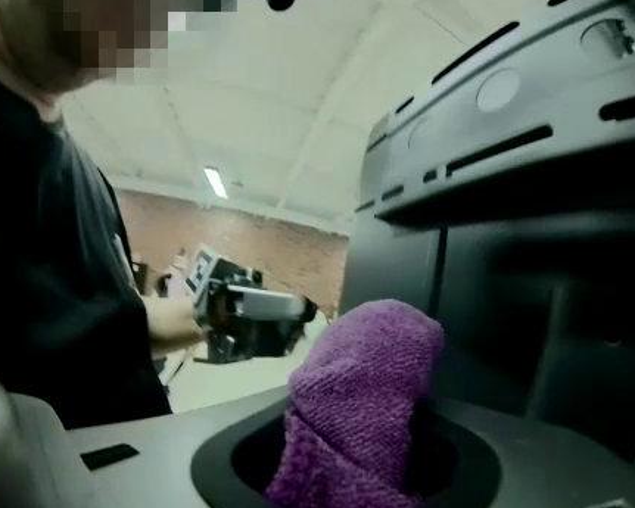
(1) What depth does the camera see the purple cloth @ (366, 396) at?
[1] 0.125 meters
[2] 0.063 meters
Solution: [2] 0.063 meters
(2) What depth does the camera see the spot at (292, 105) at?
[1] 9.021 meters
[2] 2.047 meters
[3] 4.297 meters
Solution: [2] 2.047 meters
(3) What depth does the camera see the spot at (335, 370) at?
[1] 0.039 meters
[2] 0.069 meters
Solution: [2] 0.069 meters
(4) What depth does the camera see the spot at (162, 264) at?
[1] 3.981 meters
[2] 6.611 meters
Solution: [1] 3.981 meters
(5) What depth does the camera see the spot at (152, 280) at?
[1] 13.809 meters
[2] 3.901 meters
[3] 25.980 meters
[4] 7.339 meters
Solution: [2] 3.901 meters
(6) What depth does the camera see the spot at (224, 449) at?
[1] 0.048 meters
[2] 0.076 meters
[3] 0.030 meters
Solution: [1] 0.048 meters
